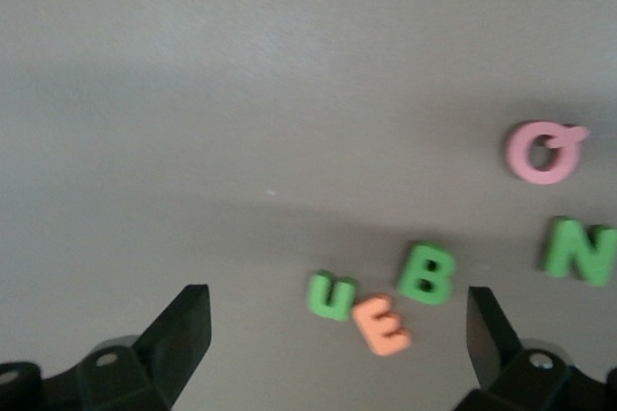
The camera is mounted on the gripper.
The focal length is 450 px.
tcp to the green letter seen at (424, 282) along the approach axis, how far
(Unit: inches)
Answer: roughly 3.2 inches
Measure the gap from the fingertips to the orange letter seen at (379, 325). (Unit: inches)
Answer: roughly 3.7 inches
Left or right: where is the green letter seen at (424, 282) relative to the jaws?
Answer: right
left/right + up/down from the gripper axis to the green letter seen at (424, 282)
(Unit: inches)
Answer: 1.7 inches to the right, 0.9 inches down
